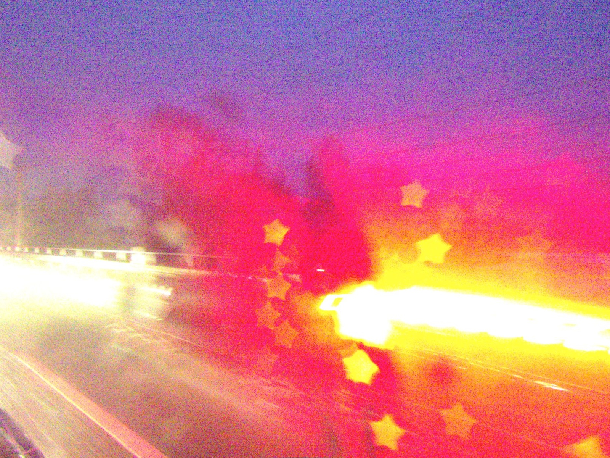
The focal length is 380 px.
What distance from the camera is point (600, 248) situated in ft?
6.20

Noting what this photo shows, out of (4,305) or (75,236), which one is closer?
(4,305)

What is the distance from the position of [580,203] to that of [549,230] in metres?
0.19

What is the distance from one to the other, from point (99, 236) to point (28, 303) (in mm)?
67867

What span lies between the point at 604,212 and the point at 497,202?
0.50 metres

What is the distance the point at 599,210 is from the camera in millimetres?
2000

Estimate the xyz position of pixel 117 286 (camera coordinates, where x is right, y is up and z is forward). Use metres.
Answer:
(-6.23, -1.85, 12.58)

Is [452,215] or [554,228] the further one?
[452,215]

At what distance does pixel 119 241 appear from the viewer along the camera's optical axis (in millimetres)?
70832

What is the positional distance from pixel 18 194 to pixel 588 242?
36123 mm

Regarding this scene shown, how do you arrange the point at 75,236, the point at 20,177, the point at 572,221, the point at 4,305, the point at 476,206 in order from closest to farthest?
the point at 572,221, the point at 476,206, the point at 4,305, the point at 20,177, the point at 75,236

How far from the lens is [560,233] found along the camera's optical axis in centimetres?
203

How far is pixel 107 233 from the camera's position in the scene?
2745 inches

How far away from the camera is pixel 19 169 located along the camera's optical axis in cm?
2939

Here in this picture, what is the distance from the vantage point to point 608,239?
1904 millimetres

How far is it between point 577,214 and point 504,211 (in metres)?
0.36

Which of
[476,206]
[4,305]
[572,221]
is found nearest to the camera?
[572,221]

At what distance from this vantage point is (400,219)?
3.16 m

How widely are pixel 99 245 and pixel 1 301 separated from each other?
6694 centimetres

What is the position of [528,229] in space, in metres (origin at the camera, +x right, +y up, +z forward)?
(1.20, 0.00, 2.05)

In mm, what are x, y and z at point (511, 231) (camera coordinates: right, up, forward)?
(1174, -10, 2166)

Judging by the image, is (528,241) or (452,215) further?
(452,215)

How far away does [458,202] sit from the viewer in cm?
238
